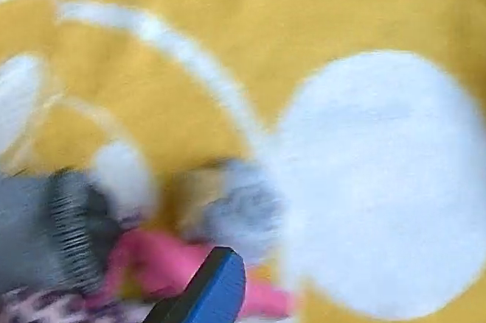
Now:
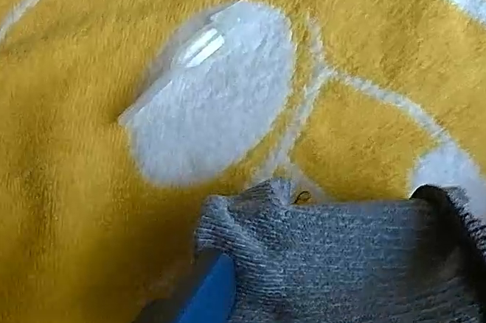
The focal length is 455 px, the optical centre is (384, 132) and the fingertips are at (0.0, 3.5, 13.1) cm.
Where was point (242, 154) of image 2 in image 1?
[6, 148]
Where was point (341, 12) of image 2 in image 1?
[73, 55]
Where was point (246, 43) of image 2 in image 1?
[18, 81]
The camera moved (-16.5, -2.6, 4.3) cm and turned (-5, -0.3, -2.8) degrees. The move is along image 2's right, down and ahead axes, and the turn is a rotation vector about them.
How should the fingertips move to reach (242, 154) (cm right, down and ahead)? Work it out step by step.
Match in image 1: (6, 148)
Lens distortion: too large to triangulate
Estimated depth ≈ 15.1 cm
Right of the camera ≈ -4.9 cm
Down from the camera ≈ 0.8 cm
From the fingertips = (right, down, depth) - fingertips = (-4.9, 0.8, 15.1) - (0.0, 3.5, 13.1) = (-4.9, -2.7, 2.0) cm
If I closed now, would that point be between the fingertips? no
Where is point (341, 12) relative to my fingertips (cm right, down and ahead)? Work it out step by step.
Match in image 1: (73, 55)
Lens distortion: too large to triangulate
Estimated depth ≈ 17.3 cm
Right of the camera ≈ -1.7 cm
Down from the camera ≈ -4.7 cm
From the fingertips = (right, down, depth) - fingertips = (-1.7, -4.7, 17.3) - (0.0, 3.5, 13.1) = (-1.7, -8.2, 4.2) cm
If I closed now, would that point be between the fingertips? no
